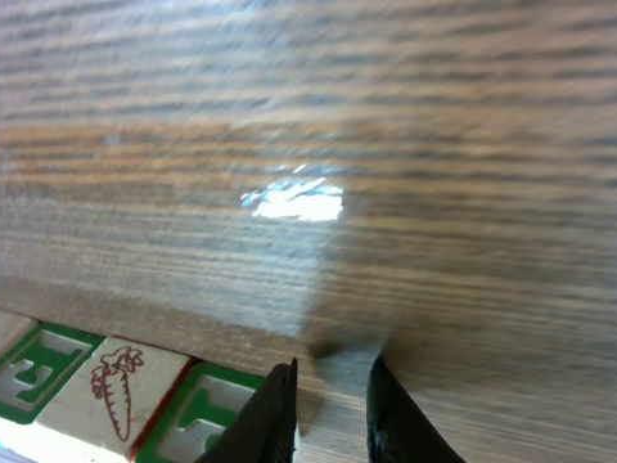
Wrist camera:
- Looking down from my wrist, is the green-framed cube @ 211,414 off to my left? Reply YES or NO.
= YES
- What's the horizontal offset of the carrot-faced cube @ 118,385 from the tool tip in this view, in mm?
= left: 57
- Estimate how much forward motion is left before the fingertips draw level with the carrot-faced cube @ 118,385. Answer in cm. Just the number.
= 1.1
